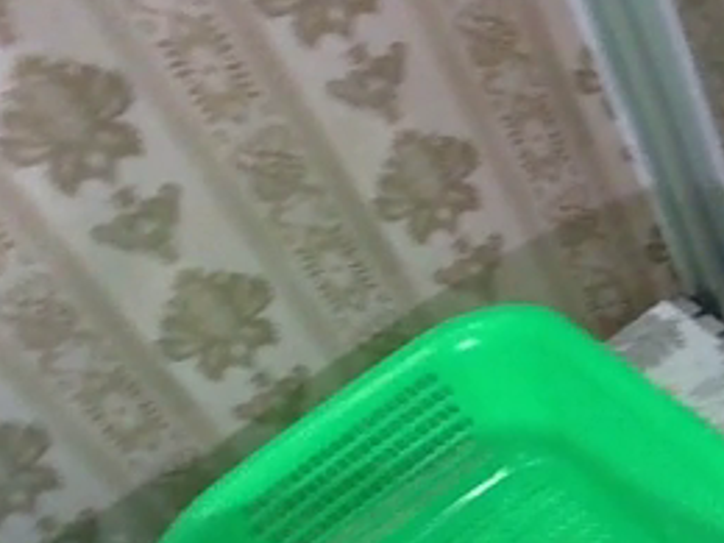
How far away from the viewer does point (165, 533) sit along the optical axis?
1.969 ft

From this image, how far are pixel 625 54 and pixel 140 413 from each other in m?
0.34

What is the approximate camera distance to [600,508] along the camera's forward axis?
58.6 cm

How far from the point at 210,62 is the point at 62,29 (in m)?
0.07

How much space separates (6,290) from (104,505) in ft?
0.47

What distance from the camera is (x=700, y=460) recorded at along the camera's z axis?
18.34 inches

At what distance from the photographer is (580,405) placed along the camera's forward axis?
0.58 metres

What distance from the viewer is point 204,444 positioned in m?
0.65

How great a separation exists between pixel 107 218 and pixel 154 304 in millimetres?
55

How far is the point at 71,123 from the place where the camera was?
0.56 m

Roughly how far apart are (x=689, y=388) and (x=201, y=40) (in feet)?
1.10

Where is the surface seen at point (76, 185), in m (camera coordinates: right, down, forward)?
(-0.138, -0.042, 0.573)

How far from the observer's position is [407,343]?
0.63 meters

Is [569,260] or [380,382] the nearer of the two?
[380,382]

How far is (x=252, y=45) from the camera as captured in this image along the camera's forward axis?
1.880 feet

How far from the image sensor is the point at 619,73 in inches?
25.03

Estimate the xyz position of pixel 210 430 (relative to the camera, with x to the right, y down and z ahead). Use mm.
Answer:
(-85, 92, 650)

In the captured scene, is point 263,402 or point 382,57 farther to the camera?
point 263,402

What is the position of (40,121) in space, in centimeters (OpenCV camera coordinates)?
(-15.0, -7.1, 55.6)

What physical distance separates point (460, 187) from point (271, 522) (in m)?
0.22
